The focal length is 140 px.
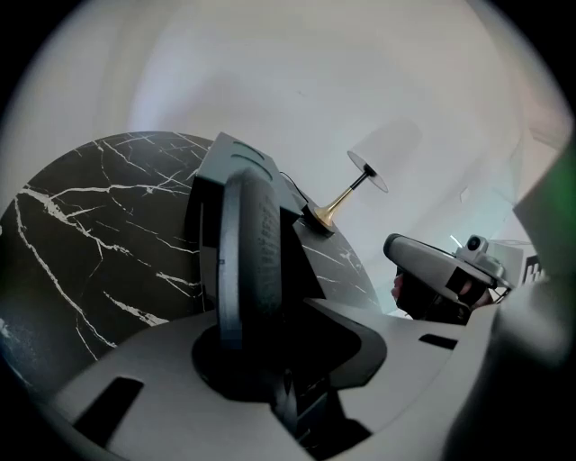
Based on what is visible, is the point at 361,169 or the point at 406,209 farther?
the point at 406,209

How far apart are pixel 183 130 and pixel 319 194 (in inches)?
25.68

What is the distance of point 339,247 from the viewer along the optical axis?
0.418 metres

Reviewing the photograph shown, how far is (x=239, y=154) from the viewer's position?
22.3 centimetres

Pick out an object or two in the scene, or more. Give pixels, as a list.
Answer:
- black marble table (82, 262)
- dark remote control (250, 257)

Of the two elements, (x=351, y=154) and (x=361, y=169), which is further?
(x=361, y=169)

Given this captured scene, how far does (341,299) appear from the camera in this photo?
0.809ft

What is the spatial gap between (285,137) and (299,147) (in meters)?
0.063

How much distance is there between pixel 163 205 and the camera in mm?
140

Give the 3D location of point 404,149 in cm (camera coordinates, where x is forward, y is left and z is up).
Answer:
(25.7, -30.5, 21.6)

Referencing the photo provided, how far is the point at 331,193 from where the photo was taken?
567mm

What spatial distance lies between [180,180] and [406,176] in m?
0.803

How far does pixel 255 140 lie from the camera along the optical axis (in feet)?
1.488

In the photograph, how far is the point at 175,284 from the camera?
0.334 feet

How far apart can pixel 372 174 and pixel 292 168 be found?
0.311 meters

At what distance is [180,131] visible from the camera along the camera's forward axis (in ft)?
1.324

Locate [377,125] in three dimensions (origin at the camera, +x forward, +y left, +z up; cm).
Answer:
(38.9, -34.6, 40.9)

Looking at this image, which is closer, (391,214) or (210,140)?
(210,140)
